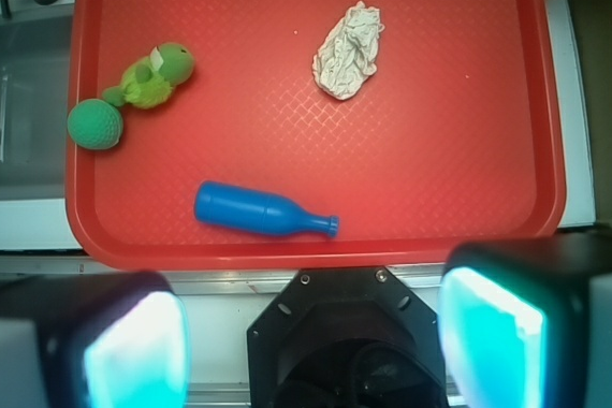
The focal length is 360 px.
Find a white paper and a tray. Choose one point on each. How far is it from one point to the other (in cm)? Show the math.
White paper: pixel (350, 51), depth ≈ 30.2 cm
Tray: pixel (463, 142), depth ≈ 30.4 cm
Gap in the image plane ≈ 12.5 cm
Depth gap = 30.4 - 30.2 = 0.2 cm
Distance = √(gap in the image plane² + depth gap²) = √(12.5² + 0.2²) = 12.5 cm
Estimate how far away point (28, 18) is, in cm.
31.6
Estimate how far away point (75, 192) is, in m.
0.284
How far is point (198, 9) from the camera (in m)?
0.310
